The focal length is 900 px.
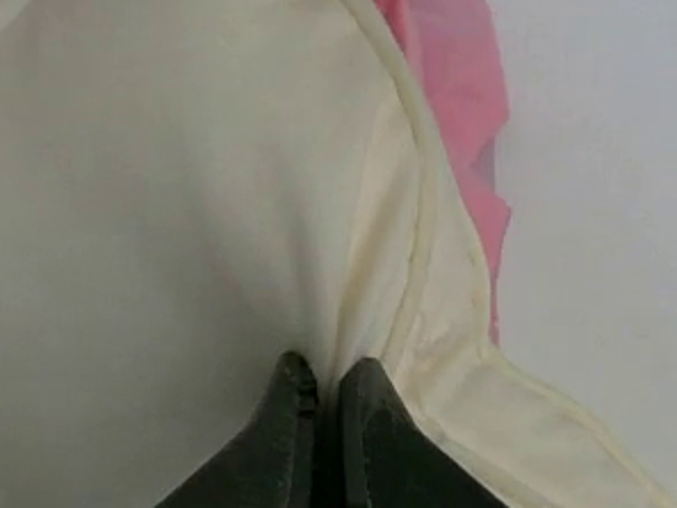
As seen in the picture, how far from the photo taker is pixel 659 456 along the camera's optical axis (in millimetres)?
316

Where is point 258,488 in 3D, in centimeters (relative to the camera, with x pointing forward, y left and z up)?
(9.1, 0.8, -2.4)

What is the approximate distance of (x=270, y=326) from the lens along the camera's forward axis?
0.16 m

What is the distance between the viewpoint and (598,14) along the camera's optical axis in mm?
375

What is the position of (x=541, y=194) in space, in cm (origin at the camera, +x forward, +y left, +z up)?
(34.6, -7.8, 2.3)

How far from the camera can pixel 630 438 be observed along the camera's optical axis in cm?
31.7

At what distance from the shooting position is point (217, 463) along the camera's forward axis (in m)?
0.10

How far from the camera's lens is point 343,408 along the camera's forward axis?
121 mm

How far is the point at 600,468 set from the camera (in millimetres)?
295

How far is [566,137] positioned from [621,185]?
2.8cm

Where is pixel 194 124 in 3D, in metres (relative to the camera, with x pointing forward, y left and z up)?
(0.168, 0.027, 0.024)

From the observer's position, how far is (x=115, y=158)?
0.18 meters

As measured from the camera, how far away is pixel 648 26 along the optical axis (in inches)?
14.79
